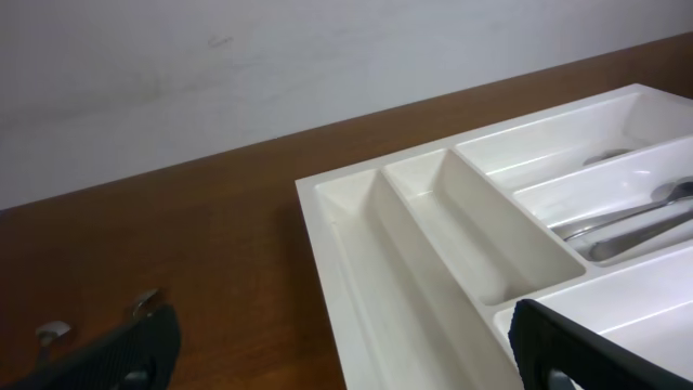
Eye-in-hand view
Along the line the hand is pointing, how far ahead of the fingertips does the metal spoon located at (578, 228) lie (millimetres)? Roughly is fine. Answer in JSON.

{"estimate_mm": 202}

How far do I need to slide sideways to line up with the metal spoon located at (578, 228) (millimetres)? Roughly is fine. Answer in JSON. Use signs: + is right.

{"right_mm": 211}

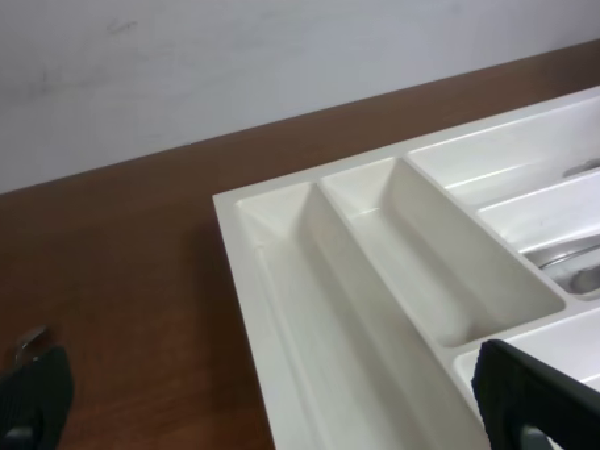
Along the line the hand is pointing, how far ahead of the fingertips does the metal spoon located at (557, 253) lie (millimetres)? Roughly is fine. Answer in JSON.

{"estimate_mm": 202}

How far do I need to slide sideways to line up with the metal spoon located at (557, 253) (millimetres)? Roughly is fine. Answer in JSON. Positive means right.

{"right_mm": 211}

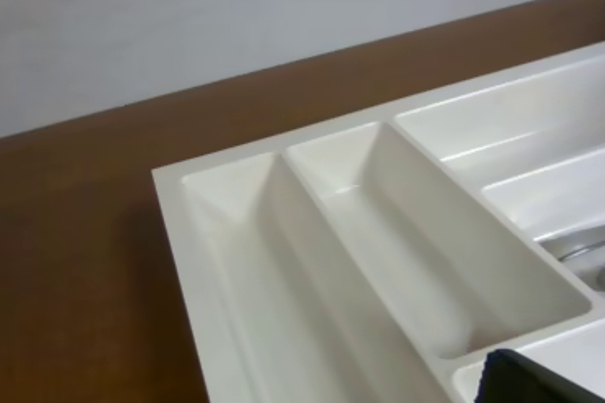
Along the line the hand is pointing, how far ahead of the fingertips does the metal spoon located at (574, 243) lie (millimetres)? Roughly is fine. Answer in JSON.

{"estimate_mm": 201}

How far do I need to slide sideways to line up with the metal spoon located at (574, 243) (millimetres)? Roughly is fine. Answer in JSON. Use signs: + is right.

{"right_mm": 206}

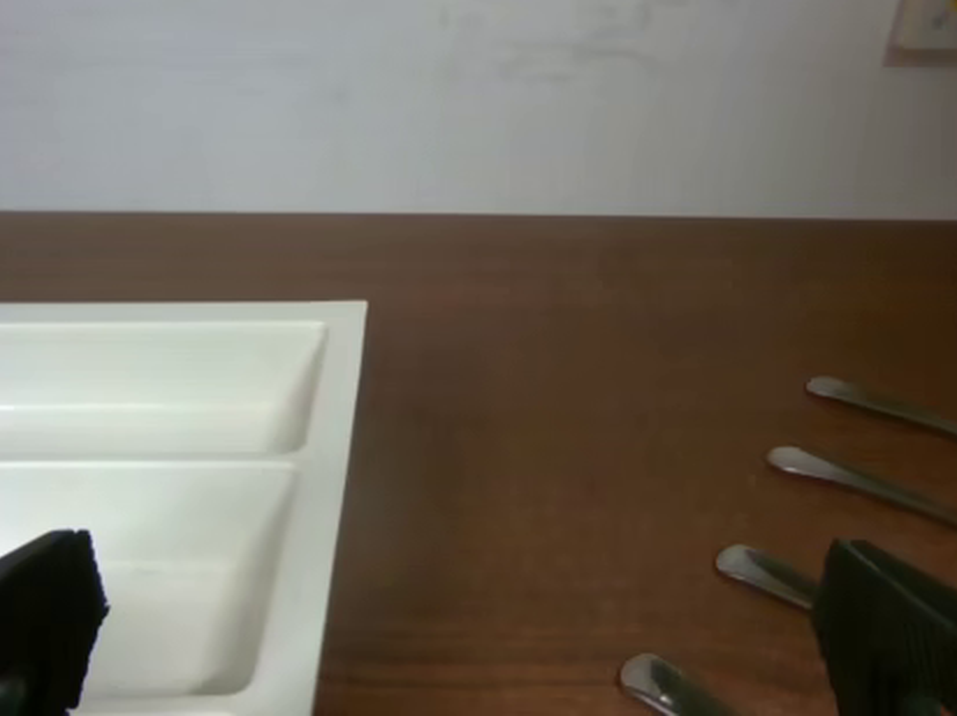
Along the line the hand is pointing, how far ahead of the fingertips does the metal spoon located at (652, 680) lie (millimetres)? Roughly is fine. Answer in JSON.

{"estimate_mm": 111}

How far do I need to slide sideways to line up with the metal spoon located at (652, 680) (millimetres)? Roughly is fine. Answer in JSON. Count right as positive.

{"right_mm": 69}

